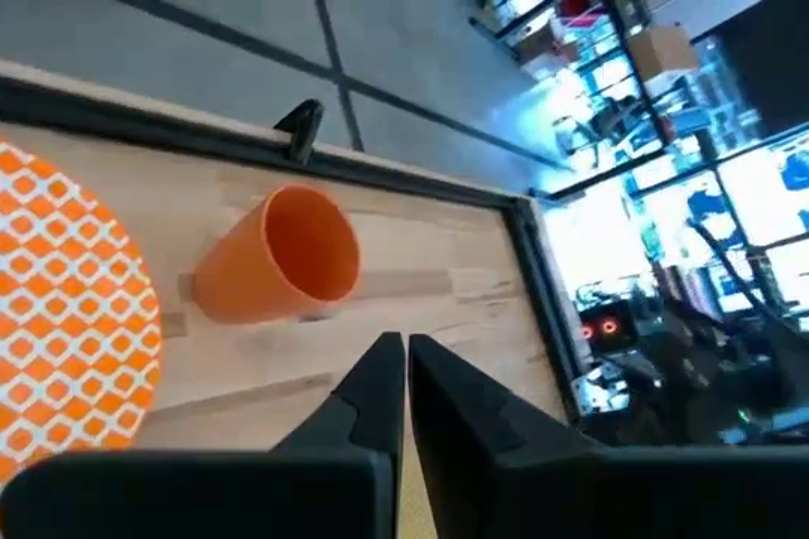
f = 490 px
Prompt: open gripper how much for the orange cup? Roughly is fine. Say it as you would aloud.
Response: Three inches

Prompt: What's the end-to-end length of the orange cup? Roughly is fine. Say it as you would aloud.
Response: Four inches

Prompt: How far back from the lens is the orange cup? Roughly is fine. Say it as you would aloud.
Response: Eleven inches

